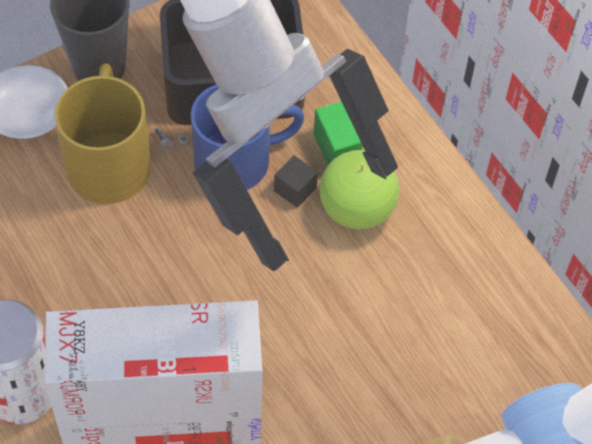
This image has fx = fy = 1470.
(1) Give the depth of the spot at 329,177 relative to the camera. (in meters) Digits only.
Solution: 1.37
(2) If I drew a straight line from the spot at 285,21 to the spot at 329,177, how long would it be? (in meters) Digits only.
Solution: 0.21
(3) how far away is the cube near 295,181 from the camera in this shot
(in meters) Digits only.
Solution: 1.40
(4) From the camera's point of view, is the cup near 92,44 or the spot at 38,344 farther away?
Solution: cup near 92,44
(5) Depth of the spot at 301,174 from the viewer? (in meters) Digits only.
Solution: 1.40
(6) I want to know how far the bowl near 29,101 is from the bolt near 164,140. (in meters) Digits only.
Solution: 0.15
